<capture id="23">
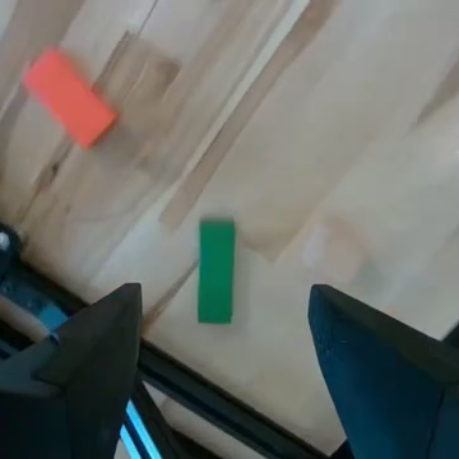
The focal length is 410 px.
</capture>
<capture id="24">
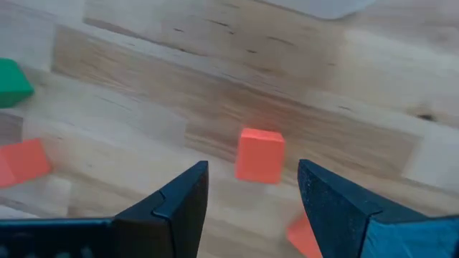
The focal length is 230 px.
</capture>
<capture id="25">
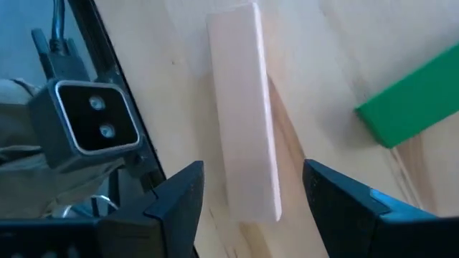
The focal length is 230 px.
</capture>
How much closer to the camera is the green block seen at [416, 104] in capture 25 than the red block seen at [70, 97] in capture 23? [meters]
0.160 m.
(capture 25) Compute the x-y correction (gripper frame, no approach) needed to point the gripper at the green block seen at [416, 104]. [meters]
0.073 m right, 0.029 m up.
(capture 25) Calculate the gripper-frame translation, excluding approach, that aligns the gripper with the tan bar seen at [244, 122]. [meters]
0.004 m left, 0.013 m up.
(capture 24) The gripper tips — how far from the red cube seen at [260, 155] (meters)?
~0.043 m.
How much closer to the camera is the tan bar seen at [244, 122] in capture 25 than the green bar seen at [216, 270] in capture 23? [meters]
0.165 m.
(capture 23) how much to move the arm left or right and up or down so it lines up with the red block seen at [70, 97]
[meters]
0.091 m left, 0.047 m up.
